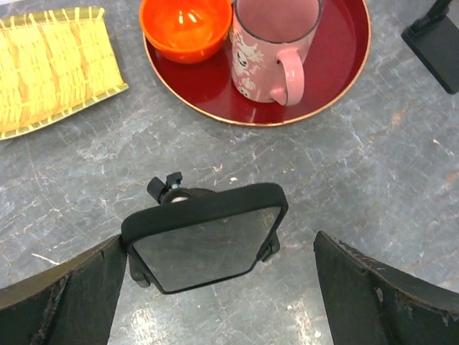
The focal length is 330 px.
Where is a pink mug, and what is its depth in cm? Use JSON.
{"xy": [274, 31], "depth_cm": 31.9}
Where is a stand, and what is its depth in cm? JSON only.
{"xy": [443, 49], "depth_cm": 44.5}
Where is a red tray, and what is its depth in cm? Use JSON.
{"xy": [335, 60], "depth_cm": 44.3}
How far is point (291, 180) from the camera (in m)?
0.407
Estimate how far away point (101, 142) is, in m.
0.419
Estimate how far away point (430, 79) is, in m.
0.442
